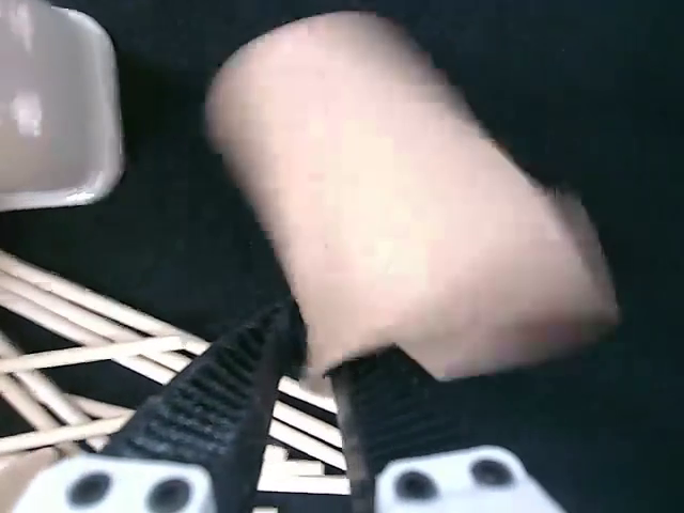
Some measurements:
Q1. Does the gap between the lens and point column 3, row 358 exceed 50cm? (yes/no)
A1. no

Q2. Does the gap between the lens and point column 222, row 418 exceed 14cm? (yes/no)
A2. no

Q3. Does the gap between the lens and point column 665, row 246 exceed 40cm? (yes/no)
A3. no

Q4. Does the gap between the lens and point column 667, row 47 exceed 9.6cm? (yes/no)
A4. yes

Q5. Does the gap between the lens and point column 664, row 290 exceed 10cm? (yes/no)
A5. yes

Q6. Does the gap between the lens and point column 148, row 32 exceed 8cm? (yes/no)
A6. yes

